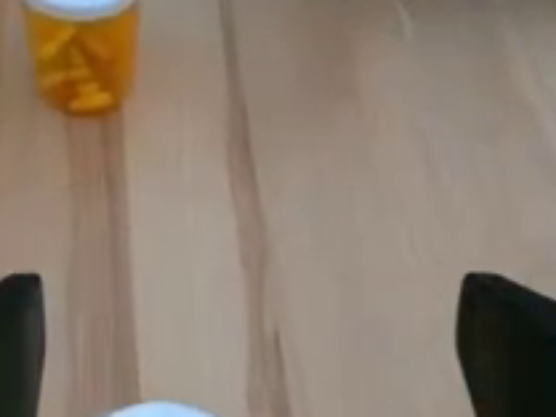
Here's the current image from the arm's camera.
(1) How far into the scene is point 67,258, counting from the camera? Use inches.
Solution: 11.4 in.
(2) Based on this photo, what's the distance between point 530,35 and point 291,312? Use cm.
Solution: 16.5 cm.
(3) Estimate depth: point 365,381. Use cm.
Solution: 28.8 cm.
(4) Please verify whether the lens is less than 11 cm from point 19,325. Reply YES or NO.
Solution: YES.
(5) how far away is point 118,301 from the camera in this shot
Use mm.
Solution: 285 mm.
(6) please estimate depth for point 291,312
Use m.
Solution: 0.295 m.
